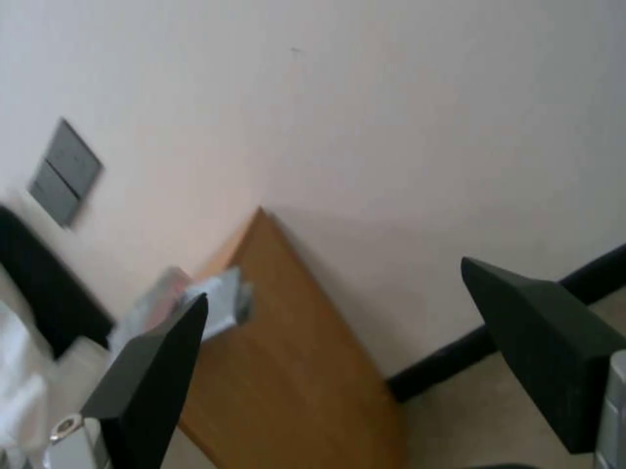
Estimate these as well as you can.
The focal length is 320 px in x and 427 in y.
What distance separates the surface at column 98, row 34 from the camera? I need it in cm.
51 centimetres
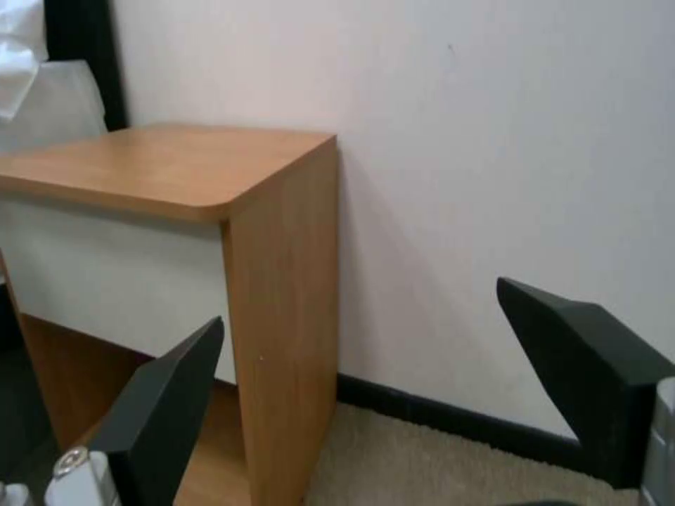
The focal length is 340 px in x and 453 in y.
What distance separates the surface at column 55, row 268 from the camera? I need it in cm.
42 centimetres
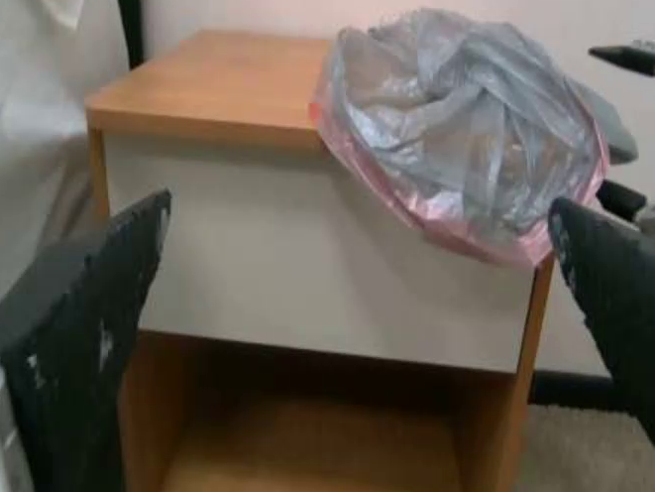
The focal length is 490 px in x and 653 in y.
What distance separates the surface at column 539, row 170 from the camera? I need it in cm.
33 centimetres
